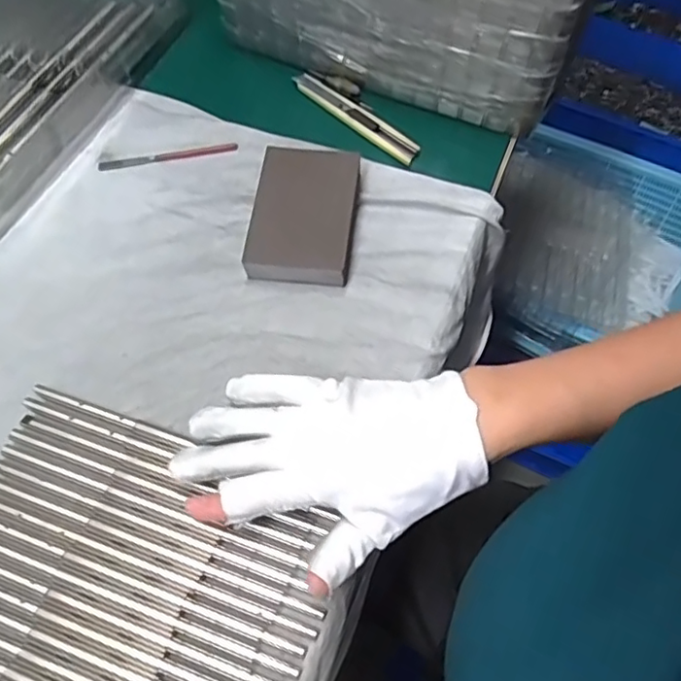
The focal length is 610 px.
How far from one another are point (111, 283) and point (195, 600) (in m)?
0.220

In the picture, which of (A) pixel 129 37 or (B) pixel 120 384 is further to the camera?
(A) pixel 129 37

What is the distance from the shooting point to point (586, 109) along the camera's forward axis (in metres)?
1.224

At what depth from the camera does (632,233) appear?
2.695 ft

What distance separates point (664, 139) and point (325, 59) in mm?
985

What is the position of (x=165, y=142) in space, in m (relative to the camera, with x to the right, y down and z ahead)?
(-0.139, -0.157, 0.485)

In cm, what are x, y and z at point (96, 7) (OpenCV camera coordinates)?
(-20.5, -28.0, 51.4)

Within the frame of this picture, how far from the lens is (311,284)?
42.5 centimetres

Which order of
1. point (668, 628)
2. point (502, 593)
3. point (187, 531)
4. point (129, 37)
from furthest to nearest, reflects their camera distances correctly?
1. point (129, 37)
2. point (187, 531)
3. point (502, 593)
4. point (668, 628)

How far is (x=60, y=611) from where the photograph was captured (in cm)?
32.8

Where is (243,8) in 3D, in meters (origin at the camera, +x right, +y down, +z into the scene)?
(-0.078, -0.267, 0.491)

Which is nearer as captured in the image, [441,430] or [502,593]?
[502,593]

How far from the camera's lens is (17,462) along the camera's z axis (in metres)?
0.367

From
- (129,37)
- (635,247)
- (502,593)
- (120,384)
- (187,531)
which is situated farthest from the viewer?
(635,247)

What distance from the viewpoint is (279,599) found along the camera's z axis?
33.1 cm

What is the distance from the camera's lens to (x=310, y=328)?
40.9 cm

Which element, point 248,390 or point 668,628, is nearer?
point 668,628

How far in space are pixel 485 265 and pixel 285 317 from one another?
0.175 metres

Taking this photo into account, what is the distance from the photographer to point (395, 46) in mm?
460

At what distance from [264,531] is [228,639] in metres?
0.057

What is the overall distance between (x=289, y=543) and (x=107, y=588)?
0.101 m

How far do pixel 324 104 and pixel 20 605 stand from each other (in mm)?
410

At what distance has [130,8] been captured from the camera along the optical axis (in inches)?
20.14
